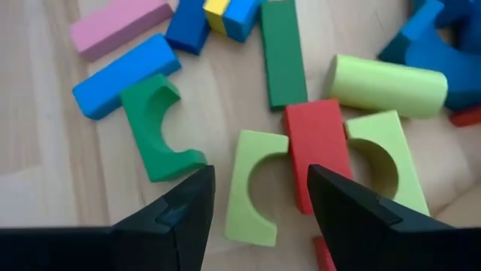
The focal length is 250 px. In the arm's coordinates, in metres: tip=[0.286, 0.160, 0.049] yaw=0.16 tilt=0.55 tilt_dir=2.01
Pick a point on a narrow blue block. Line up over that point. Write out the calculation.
Narrow blue block: at (151, 59)
Spot straight below the gripper: (269, 177)
Gap right in the picture: about -0.078 m
Gap up in the picture: about 0.080 m
Picture right, in the arm's axes = (cos(yaw), sin(yaw)) = (cos(0.16), sin(0.16)) = (0.987, 0.159)
Picture up, in the arm's axes = (-sin(yaw), cos(yaw)) = (-0.159, 0.987)
Move = gap right * picture right + gap up * picture up = -0.078 * (0.987, 0.159) + 0.080 * (-0.159, 0.987) = (-0.090, 0.067) m
Goal = tip + move = (0.286, 0.160) + (-0.090, 0.067) = (0.196, 0.227) m
Length of the move = sqrt((-0.090)^2 + 0.067^2) = 0.112 m
Lined up before the move (within 0.02 m)? 0.112 >= 0.02, so no
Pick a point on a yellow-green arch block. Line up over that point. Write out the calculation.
Yellow-green arch block: at (249, 229)
Spot straight below the gripper: (269, 177)
Gap right in the picture: about -0.010 m
Gap up in the picture: about -0.028 m
Picture right, in the arm's axes = (cos(yaw), sin(yaw)) = (cos(0.16), sin(0.16)) = (0.987, 0.159)
Picture up, in the arm's axes = (-sin(yaw), cos(yaw)) = (-0.159, 0.987)
Move = gap right * picture right + gap up * picture up = -0.010 * (0.987, 0.159) + (-0.028) * (-0.159, 0.987) = (-0.005, -0.029) m
Goal = tip + move = (0.286, 0.160) + (-0.005, -0.029) = (0.281, 0.131) m
Length of the move = sqrt((-0.005)^2 + (-0.029)^2) = 0.029 m
Lined up before the move (within 0.02 m)? 0.029 >= 0.02, so no
